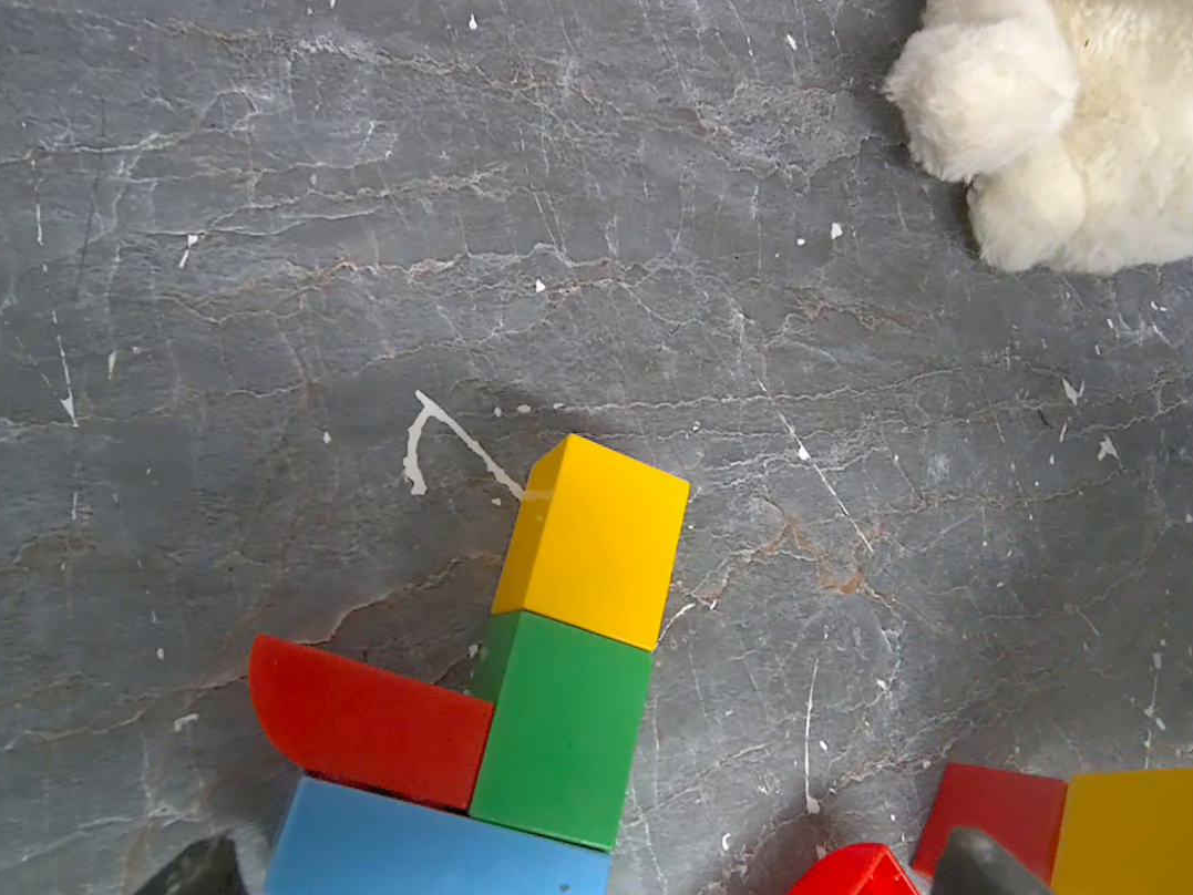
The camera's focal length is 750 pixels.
Query: Would the green brick at (x=563, y=682) go between two walls 4.4 cm apart?
1. No 2. Yes
Result: 2. Yes
Query: how far the green brick at (x=563, y=682) from the yellow brick at (x=593, y=548)
1. 1.5 cm 2. 0.4 cm 3. 2.8 cm 4. 0.8 cm
Result: 3. 2.8 cm
